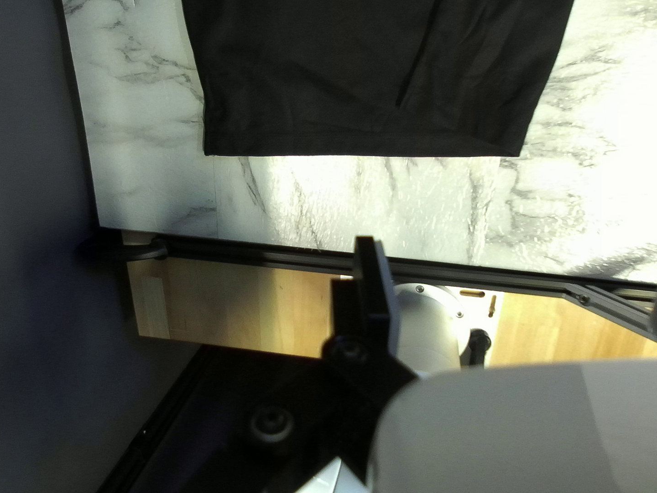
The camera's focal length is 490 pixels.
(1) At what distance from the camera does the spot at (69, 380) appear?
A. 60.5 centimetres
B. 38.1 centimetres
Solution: A.
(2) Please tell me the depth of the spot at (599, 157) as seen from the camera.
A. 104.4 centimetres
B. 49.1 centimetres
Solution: B.
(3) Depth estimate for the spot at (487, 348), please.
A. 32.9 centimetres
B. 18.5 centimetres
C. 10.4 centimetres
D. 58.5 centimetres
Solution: D.
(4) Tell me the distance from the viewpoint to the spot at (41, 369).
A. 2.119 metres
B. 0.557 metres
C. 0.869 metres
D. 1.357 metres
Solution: B.
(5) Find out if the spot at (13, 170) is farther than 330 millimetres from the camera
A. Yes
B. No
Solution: A.
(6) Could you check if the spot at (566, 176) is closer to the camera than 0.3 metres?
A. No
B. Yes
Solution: A.
